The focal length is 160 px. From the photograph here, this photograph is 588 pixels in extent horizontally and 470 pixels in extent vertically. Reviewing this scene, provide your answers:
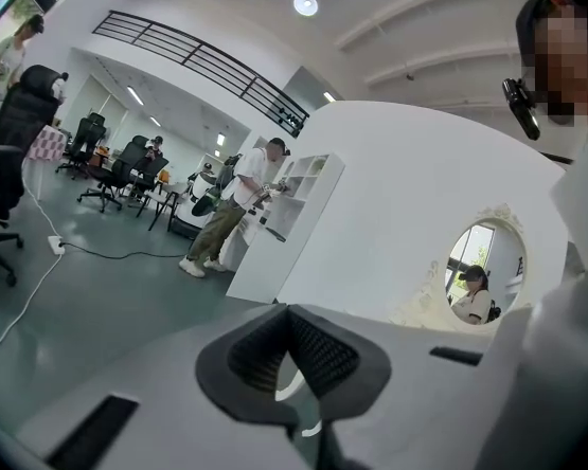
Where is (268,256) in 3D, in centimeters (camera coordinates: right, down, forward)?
(-26.4, 22.8, 164.0)

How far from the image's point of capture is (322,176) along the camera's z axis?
1.681 metres

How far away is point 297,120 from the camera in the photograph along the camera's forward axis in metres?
3.686

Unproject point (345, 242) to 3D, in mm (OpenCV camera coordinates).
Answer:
(468, 73, 1405)

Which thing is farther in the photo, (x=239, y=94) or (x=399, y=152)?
(x=239, y=94)

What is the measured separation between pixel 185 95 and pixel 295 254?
12.957 feet

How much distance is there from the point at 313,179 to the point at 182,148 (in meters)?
7.337

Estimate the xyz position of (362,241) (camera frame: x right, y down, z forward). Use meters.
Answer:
(0.573, 0.060, 1.275)

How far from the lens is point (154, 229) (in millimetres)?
1863

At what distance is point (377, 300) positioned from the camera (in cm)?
99.5

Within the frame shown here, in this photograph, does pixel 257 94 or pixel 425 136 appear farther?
pixel 257 94

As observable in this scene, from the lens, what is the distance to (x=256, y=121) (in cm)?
298.6

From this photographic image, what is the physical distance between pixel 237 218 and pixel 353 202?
3.940 feet

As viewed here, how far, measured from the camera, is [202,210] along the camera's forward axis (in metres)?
1.492

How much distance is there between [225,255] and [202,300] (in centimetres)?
83.3

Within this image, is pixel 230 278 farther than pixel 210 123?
No

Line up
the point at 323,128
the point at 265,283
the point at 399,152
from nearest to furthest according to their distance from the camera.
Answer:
the point at 399,152, the point at 265,283, the point at 323,128

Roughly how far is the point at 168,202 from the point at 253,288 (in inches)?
68.07

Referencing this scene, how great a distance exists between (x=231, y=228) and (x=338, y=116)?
8.564 feet

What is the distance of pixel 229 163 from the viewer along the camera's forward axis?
1.496 meters

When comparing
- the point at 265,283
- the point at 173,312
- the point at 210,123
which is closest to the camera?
the point at 173,312

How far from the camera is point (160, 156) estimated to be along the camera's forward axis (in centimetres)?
241.6

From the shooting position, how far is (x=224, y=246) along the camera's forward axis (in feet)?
7.228
